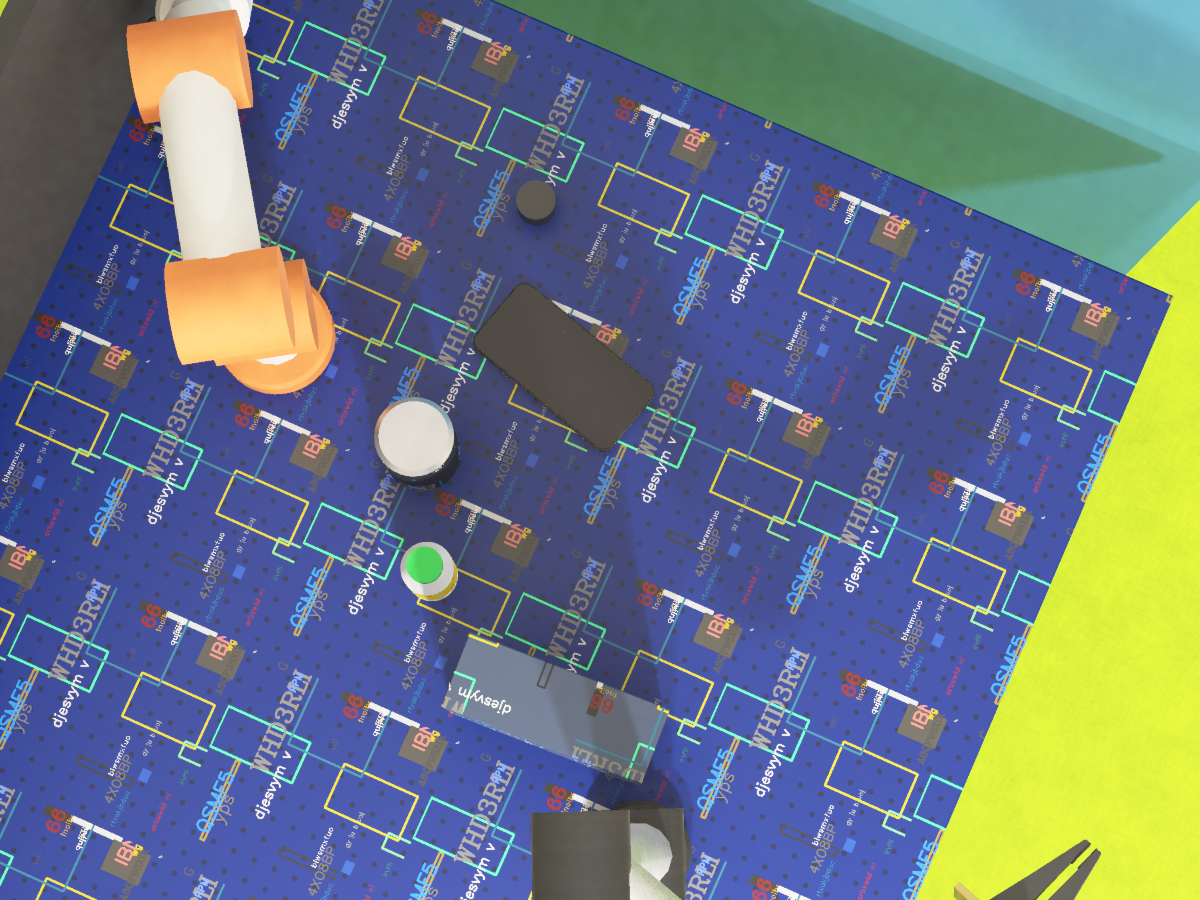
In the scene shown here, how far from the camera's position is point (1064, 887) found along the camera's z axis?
6.882 ft

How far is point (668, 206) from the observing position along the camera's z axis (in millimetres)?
2535

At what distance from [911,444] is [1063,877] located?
102.3cm

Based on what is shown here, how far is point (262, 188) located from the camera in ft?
8.32

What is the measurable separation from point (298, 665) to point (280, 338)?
43.9cm

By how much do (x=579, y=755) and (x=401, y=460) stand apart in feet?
0.97

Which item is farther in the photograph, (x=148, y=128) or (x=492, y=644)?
(x=148, y=128)

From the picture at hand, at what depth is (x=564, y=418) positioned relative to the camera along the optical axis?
2.50 metres

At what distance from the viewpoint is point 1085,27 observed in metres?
2.42

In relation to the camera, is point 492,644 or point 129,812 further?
point 129,812

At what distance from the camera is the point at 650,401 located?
250.7cm

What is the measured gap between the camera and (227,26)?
87.50 inches

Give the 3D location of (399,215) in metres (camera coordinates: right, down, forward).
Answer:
(-0.175, -0.205, 2.534)

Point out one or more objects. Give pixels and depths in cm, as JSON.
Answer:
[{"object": "cylinder", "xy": [536, 203], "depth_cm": 250.7}, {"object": "can", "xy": [417, 444], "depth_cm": 238.6}]

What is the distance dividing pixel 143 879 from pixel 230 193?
0.64 meters

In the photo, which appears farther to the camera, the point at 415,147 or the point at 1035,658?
the point at 1035,658

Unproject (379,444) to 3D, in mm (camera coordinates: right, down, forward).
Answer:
(-182, -5, 2386)

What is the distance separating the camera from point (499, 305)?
2517mm
